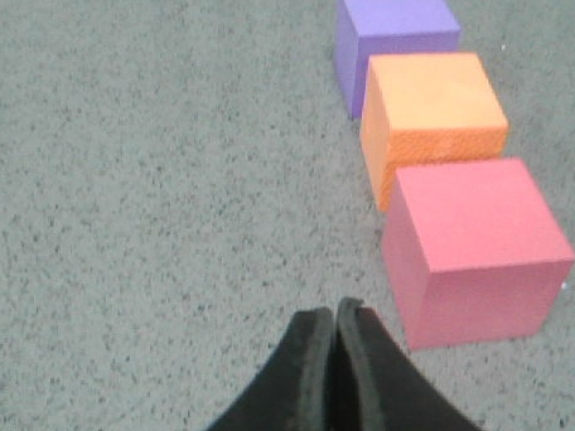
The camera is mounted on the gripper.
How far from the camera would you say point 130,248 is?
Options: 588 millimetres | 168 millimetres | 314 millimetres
314 millimetres
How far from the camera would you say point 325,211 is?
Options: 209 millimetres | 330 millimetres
330 millimetres
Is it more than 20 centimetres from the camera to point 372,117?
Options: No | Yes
Yes
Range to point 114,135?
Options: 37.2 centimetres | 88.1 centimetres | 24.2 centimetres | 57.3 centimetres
37.2 centimetres
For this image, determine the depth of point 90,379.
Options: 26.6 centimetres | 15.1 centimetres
26.6 centimetres
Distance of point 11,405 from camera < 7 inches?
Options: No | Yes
No
